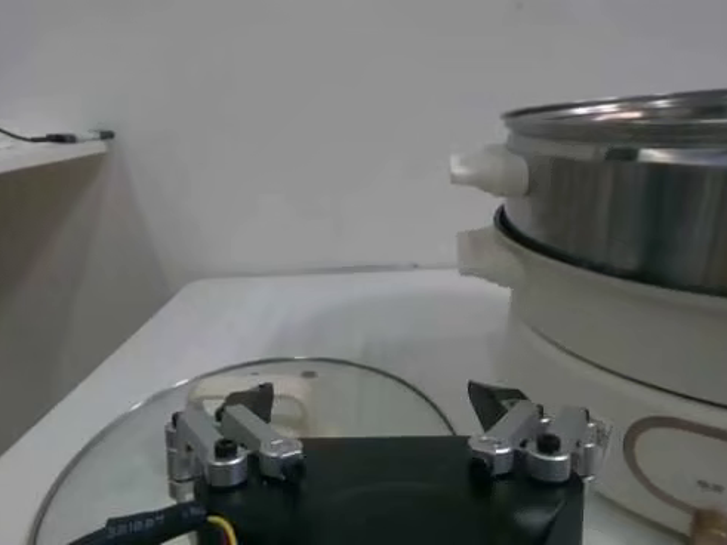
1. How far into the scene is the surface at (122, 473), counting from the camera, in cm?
34.4 cm
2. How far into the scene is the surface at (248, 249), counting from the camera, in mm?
722 mm
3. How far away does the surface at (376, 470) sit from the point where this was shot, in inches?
6.1 in
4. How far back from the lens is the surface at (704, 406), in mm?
239 mm
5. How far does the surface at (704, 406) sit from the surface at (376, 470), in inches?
7.1 in
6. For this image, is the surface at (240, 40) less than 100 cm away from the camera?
yes
